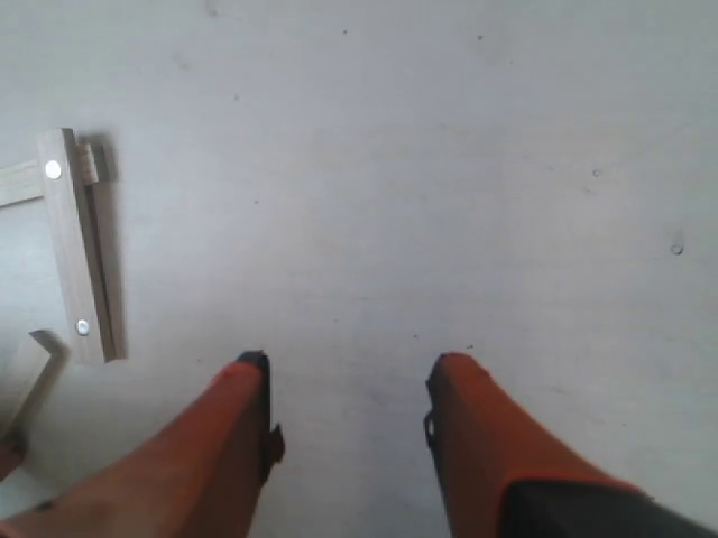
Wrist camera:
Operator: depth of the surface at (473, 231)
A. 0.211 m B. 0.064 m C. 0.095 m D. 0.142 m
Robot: A
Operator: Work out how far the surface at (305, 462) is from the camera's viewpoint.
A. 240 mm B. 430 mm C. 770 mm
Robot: A
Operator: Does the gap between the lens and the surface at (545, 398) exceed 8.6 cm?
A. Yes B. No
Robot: A
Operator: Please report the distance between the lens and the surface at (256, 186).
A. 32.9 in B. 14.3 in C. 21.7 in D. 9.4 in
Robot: D
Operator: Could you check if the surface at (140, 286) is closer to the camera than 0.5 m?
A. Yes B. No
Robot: A
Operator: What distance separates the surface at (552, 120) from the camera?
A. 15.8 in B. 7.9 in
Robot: B
